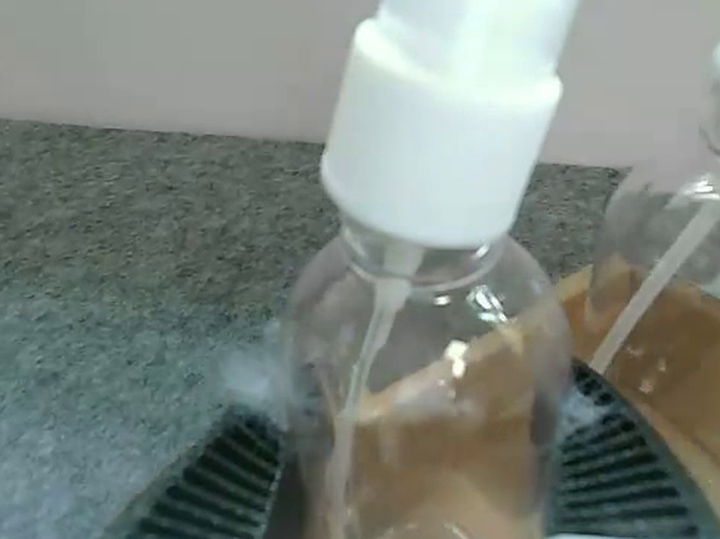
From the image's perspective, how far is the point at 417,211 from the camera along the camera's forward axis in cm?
7.0

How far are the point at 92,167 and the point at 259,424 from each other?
23.0 centimetres

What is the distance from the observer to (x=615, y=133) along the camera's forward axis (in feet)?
0.844

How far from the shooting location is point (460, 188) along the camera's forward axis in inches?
2.70

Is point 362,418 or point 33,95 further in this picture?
point 33,95

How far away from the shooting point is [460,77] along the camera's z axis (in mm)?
63

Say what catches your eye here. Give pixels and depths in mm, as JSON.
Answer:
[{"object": "capped bottle", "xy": [414, 334], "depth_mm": 83}]

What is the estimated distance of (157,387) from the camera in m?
0.199

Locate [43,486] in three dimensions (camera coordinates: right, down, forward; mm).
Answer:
(-83, 57, 177)

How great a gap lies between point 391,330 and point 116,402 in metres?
0.140

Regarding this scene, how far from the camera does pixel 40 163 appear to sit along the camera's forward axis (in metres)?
0.305

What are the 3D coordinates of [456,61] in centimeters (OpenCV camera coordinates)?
(0.9, -1.9, 6.2)

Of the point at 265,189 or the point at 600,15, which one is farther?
the point at 265,189

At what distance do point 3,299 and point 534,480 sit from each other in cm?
20.5

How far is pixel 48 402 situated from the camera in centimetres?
19.8

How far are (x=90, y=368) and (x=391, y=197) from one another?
16.6 cm

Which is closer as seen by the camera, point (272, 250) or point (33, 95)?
point (272, 250)

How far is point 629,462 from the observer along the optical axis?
9.0cm
